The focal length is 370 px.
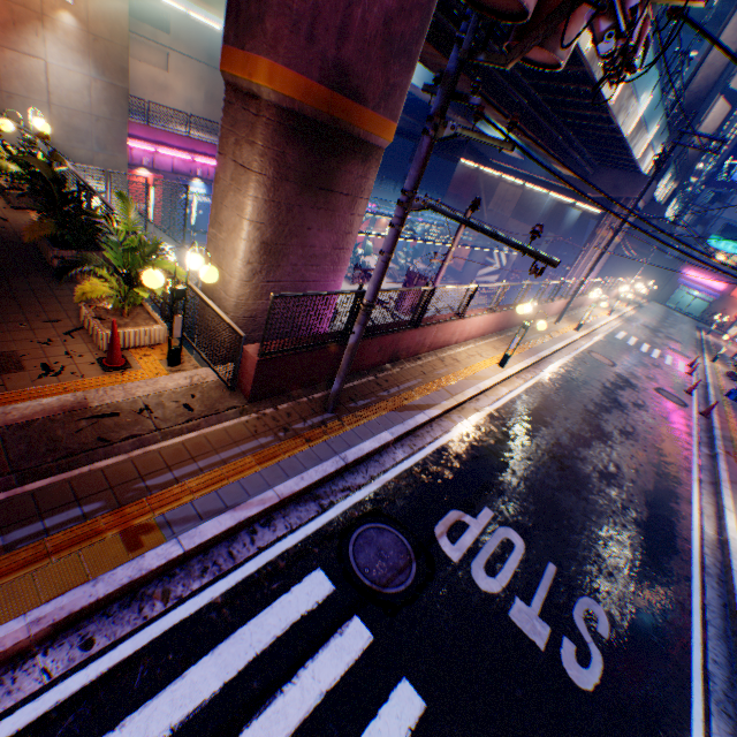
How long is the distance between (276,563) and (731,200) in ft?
220

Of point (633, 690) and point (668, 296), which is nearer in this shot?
point (633, 690)

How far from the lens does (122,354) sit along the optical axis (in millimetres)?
6113

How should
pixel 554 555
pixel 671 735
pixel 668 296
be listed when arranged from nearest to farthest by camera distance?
pixel 671 735 → pixel 554 555 → pixel 668 296

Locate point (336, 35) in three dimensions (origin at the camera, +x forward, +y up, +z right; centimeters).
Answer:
(569, 515, -49)

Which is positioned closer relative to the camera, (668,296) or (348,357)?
(348,357)

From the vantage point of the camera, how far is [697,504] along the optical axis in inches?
379

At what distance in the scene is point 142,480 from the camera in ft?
16.1

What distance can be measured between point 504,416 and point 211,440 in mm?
7562

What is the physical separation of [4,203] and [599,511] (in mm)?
16549

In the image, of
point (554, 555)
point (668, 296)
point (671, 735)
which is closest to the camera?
point (671, 735)

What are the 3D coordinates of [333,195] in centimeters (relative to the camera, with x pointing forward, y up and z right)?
(747, 351, -71)

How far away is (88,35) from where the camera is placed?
15516 mm

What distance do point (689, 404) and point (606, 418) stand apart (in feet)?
26.3

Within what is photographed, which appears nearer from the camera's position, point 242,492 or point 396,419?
point 242,492

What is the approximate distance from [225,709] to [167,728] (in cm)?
48

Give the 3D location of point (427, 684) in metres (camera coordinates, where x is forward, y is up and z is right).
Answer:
(4.25, -3.64, 0.68)

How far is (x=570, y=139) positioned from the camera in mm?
22547

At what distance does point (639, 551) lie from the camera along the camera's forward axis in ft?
24.2

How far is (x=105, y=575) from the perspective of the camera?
3898mm

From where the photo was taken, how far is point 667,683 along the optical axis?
17.2 ft

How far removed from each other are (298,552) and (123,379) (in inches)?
155

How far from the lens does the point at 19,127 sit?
1288cm
